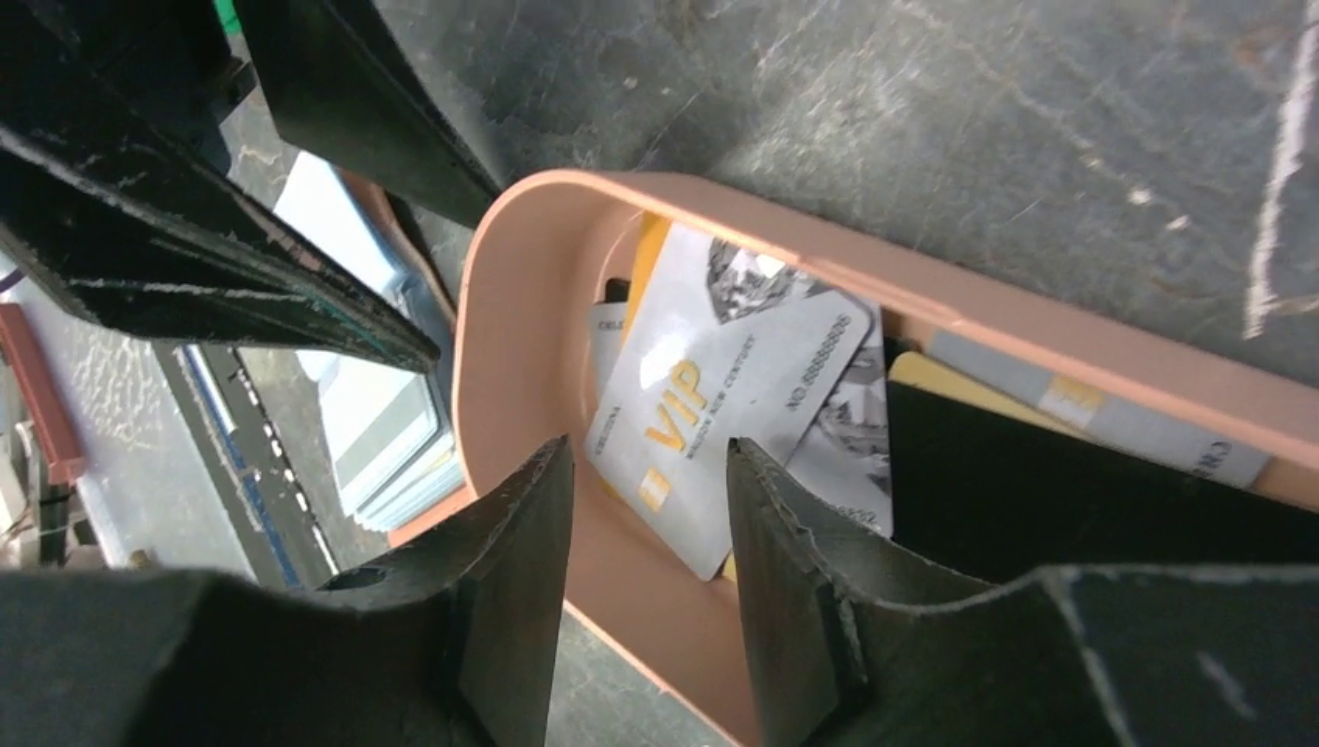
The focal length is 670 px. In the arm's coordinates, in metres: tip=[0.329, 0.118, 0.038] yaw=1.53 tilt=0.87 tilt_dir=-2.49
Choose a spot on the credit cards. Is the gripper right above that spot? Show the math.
Credit cards: pixel (731, 405)
Going straight down, the gripper lands at: (702, 425)
Gap right in the picture ≈ 0.008 m
Gap up in the picture ≈ 0.006 m
Picture right, in the arm's axes = (cos(yaw), sin(yaw)) = (cos(1.53), sin(1.53)) = (0.041, 0.999)
Picture up, in the arm's axes = (-sin(yaw), cos(yaw)) = (-0.999, 0.041)
Move = gap right × picture right + gap up × picture up = 0.008 × (0.041, 0.999) + 0.006 × (-0.999, 0.041) = (-0.006, 0.008) m
New position = tip + move = (0.329, 0.118) + (-0.006, 0.008) = (0.323, 0.126) m
Length of the move = √((-0.006)² + 0.008²) = 0.010 m
Lined up (within 0.02 m)? 0.010 < 0.02, so yes
